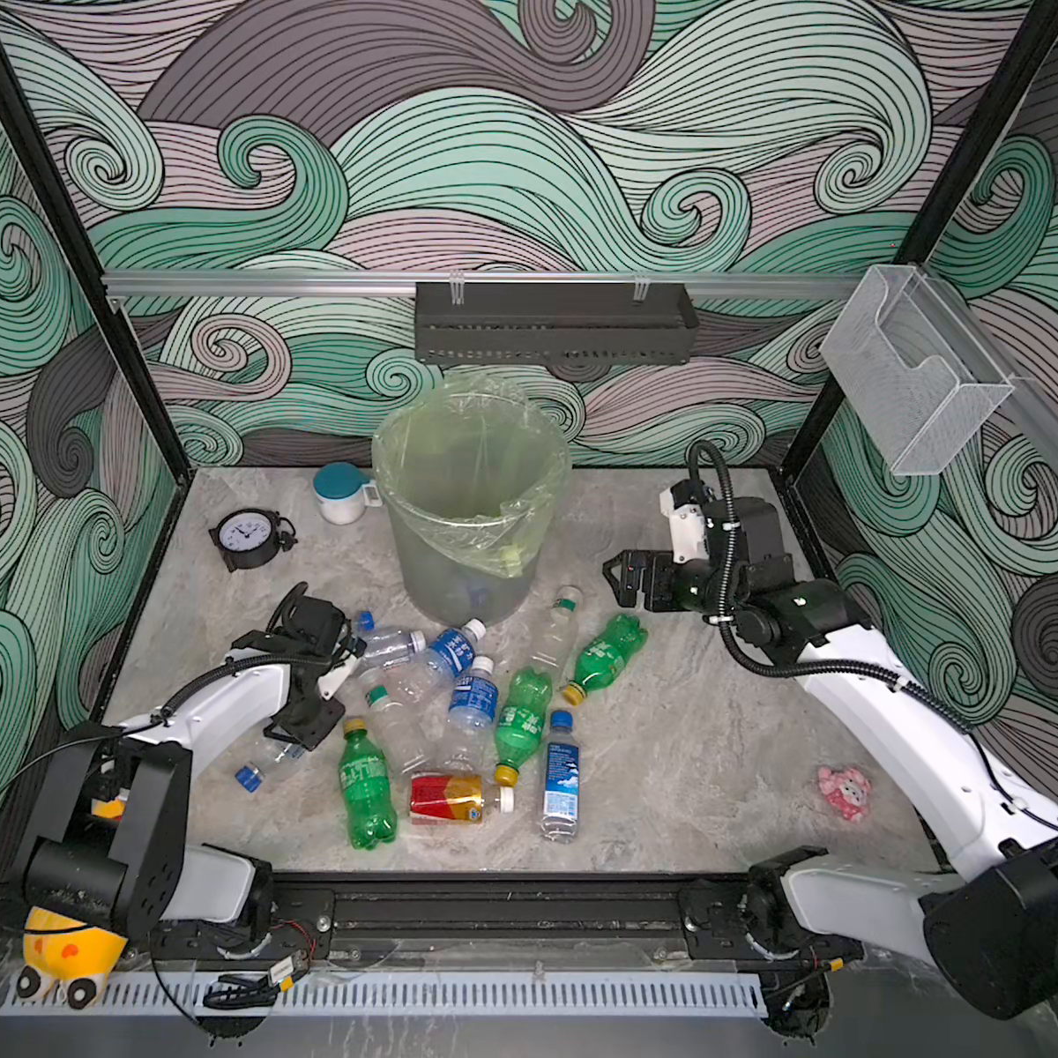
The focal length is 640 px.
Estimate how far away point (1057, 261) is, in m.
0.73
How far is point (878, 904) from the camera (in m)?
0.53
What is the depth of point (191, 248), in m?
0.95
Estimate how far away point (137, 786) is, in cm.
43.8
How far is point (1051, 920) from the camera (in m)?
0.38
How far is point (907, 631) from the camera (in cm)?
96.9
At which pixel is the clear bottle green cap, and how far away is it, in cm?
(550, 646), 100.4 cm
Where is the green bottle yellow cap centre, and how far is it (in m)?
(520, 720), 0.851 m
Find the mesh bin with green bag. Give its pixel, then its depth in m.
(460, 461), 1.007 m
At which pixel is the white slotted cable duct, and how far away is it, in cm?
(326, 995), 71.2 cm
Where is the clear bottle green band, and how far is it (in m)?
(403, 741), 0.892 m
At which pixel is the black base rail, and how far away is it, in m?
(304, 923), 0.744 m
